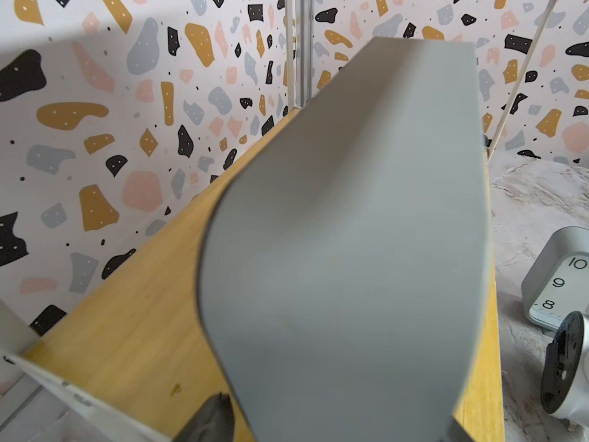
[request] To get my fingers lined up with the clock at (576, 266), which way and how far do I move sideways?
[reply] Right 24.3 centimeters
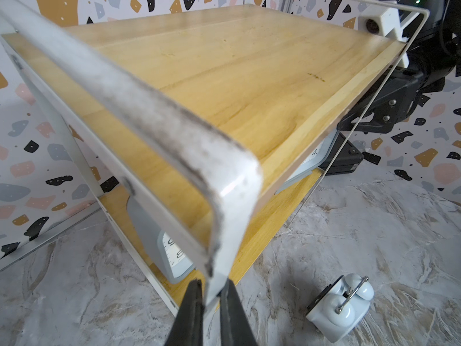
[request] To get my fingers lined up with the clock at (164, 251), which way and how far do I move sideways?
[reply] Left 3.8 centimeters
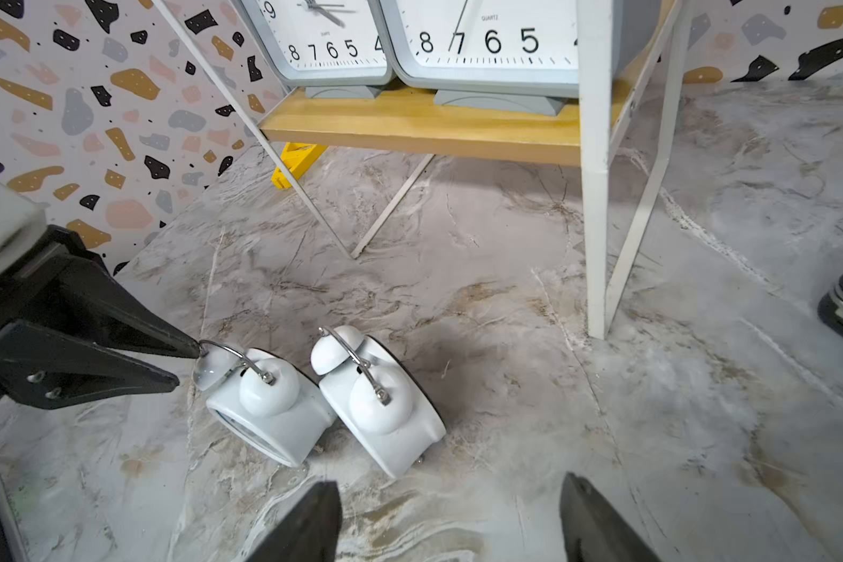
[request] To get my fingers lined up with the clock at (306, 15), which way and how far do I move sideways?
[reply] Left 10.8 centimeters
